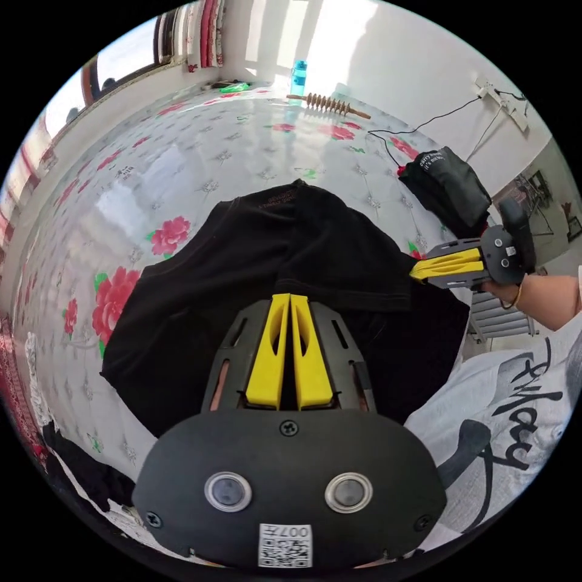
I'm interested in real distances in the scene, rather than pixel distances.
distance from pixel [350, 427] to pixel [314, 203] is roughly 30 cm
In camera coordinates, pixel [240, 151] has a depth of 33 cm.
Pixel [356, 187] and pixel [253, 219] are 25 cm apart.
The z-distance from the camera to pixel [399, 214] is 32 cm.
